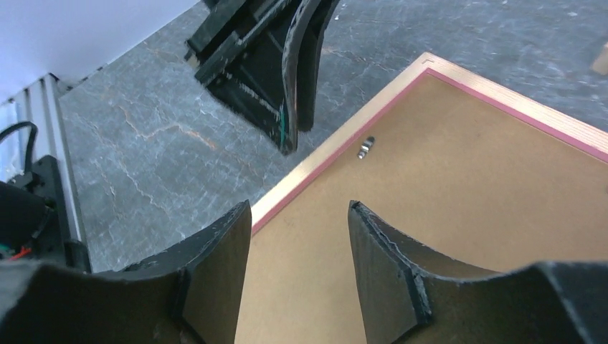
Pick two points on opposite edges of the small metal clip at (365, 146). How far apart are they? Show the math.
True size ≈ 2.3 cm
Edge pixels: (358, 158), (372, 137)
Apparent size = √((372 − 358)² + (158 − 137)²) = 25 px
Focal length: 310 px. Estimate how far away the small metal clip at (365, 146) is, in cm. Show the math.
Distance from the camera = focal length × true size / apparent size = 310 × 2.3 / 25 = 28.5 cm
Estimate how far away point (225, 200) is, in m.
0.298
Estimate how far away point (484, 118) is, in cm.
24.9
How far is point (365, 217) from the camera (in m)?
0.117
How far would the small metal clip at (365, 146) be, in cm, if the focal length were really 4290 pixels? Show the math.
Distance from the camera = focal length × true size / apparent size = 4290 × 2.3 / 25 = 394.7 cm
